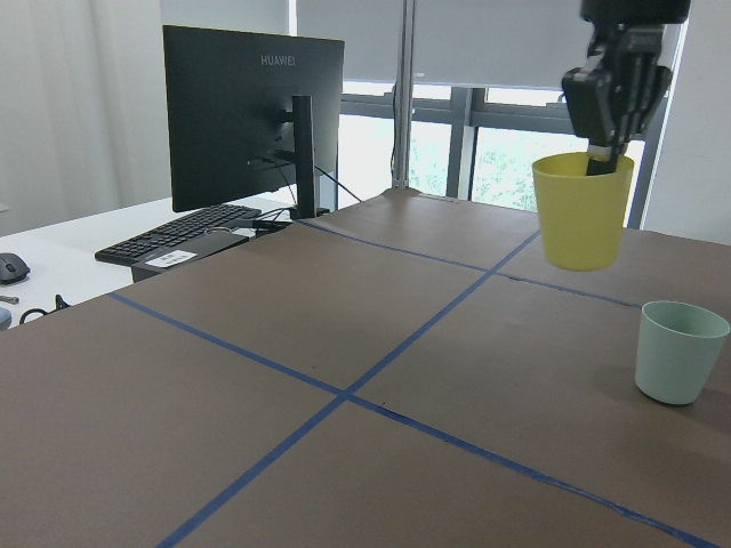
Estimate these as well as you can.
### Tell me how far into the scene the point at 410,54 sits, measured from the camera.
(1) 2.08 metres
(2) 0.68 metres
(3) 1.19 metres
(3)

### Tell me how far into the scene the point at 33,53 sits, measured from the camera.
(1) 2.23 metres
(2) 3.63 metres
(1)

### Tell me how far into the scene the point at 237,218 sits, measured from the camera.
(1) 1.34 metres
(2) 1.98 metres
(1)

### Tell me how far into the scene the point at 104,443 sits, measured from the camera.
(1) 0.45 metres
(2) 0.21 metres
(1)

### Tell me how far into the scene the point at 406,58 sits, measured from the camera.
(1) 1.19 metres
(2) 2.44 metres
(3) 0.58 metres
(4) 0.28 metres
(1)

